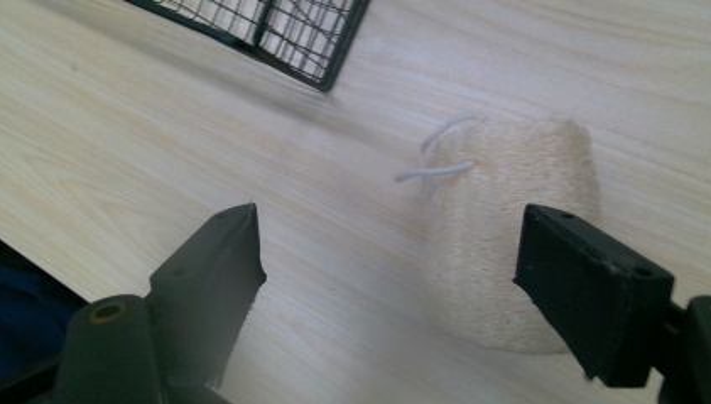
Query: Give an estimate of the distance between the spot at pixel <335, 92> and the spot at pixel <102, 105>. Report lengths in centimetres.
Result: 17.0
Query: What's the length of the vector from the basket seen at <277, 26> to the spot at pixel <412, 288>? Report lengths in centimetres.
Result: 16.4
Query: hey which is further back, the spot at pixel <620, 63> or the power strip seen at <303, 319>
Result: not in this picture
